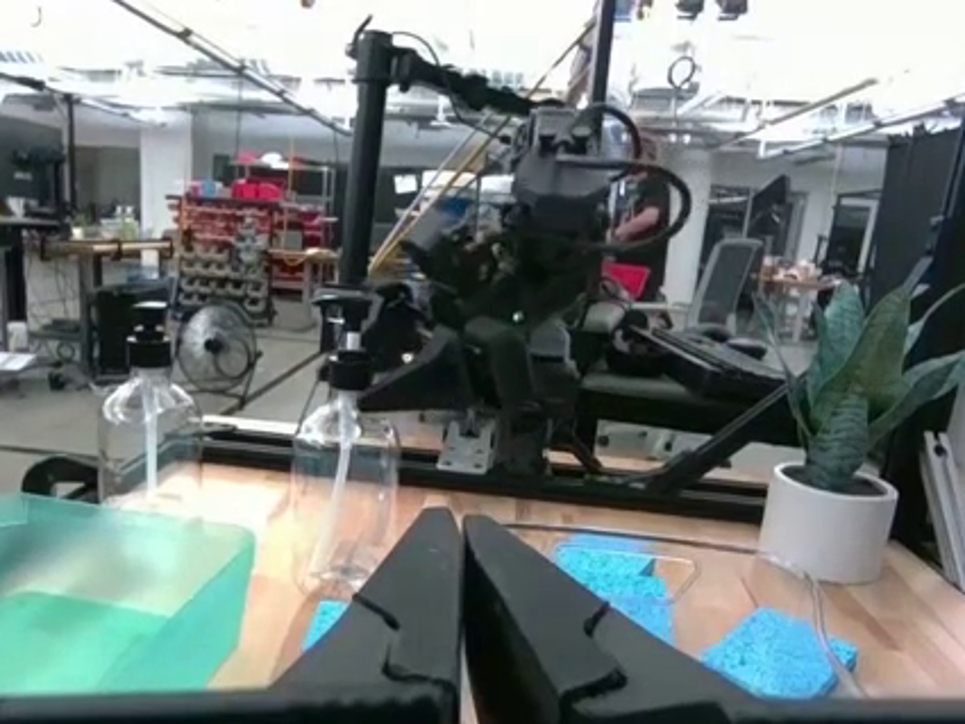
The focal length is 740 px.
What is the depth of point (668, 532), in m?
0.671
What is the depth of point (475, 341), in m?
0.485
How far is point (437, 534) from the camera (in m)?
0.096
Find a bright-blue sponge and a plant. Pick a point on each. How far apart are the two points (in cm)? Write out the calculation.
Bright-blue sponge: at (768, 657), depth: about 48.8 cm
Plant: at (854, 396), depth: about 59.8 cm
Offset in the image plane: about 21.8 cm
Depth offset = 59.8 - 48.8 = 11.0 cm
Distance = sqrt(offset in the image plane^2 + depth offset^2) = sqrt(21.8^2 + 11.0^2) = 24.4 cm
